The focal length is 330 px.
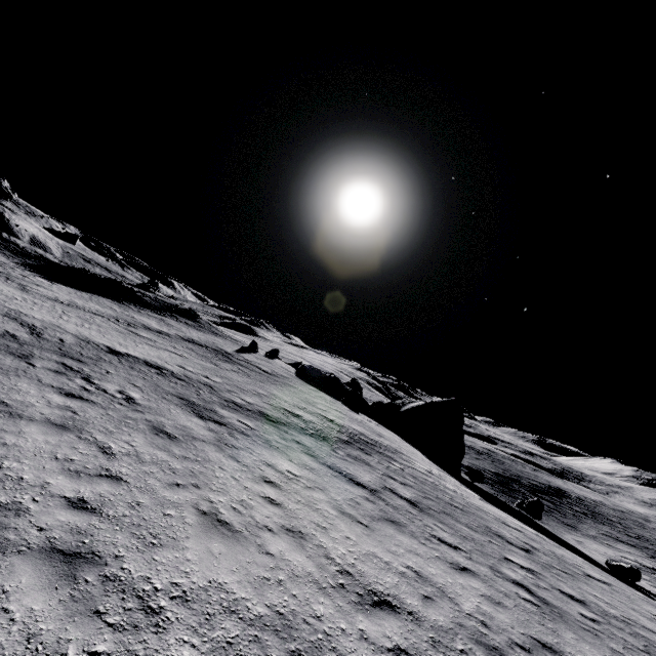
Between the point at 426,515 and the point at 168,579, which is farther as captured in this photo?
the point at 426,515

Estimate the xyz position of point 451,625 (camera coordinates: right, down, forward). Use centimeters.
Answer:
(240, 580, 639)

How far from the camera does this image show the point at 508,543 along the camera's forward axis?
12305 millimetres

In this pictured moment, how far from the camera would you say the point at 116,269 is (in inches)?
2736

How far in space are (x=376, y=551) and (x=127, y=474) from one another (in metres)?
5.96

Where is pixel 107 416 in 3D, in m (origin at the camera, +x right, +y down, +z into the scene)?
(-6.06, 2.43, 9.00)

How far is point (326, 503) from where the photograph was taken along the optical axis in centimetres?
938

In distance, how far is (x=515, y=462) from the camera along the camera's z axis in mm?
72875

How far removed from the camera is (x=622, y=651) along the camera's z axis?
8000 mm

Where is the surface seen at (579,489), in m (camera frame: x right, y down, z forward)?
(54.95, 35.25, 71.62)

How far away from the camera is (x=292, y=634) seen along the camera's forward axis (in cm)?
472

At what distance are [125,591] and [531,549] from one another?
14385 mm

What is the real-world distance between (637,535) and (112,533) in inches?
2909

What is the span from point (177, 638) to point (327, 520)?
494cm

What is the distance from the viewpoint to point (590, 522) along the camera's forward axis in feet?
165

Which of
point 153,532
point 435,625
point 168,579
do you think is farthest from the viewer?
point 435,625

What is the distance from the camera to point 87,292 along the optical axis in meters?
34.6

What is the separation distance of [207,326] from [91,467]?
1667 inches

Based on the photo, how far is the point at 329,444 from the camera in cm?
1567

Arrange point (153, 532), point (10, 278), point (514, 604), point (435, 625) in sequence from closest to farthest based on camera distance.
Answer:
point (153, 532), point (435, 625), point (514, 604), point (10, 278)

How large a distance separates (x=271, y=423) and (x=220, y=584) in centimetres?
1008

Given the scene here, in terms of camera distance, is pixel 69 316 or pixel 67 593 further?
pixel 69 316

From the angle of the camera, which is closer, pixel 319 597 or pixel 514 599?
pixel 319 597
